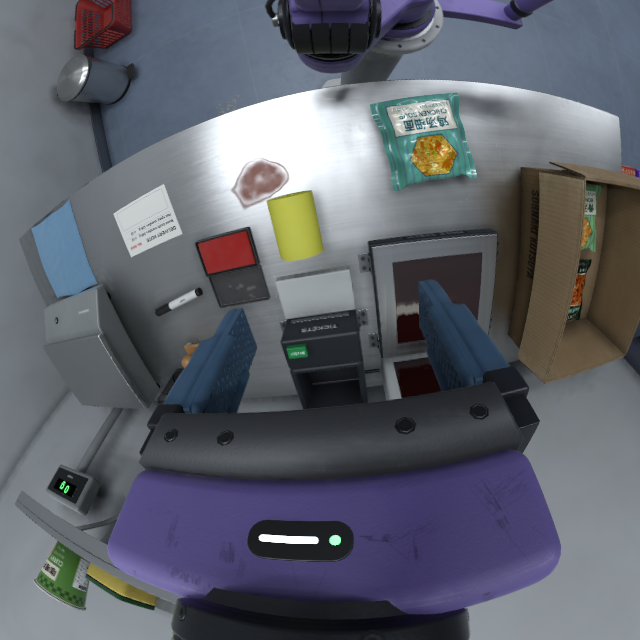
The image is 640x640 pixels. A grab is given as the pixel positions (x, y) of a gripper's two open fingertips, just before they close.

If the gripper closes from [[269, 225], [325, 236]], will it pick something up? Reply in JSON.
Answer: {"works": true}

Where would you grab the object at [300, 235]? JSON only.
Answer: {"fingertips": [[269, 230], [324, 219]]}

